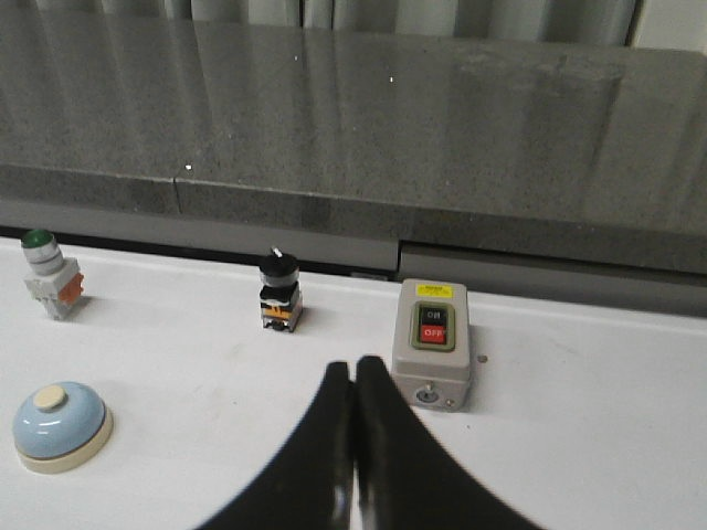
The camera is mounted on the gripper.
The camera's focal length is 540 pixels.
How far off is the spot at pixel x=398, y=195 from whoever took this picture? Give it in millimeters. The z-distance from the camera to the spot at pixel x=398, y=195 is 512 mm.
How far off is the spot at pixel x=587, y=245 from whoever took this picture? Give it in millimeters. The z-distance from the camera to the spot at pixel x=587, y=245 is 486 mm.
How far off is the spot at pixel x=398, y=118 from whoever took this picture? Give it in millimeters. The z-distance from the camera to the spot at pixel x=398, y=118 is 678 mm.
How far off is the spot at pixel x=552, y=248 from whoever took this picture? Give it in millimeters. The z-distance from the camera to the spot at pixel x=552, y=248 is 495 mm.
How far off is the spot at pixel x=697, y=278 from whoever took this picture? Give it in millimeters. The z-distance from the camera to the spot at pixel x=697, y=278 is 500 mm.
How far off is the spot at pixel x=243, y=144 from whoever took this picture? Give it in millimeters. The z-distance from the camera to the spot at pixel x=243, y=144 is 606 mm.
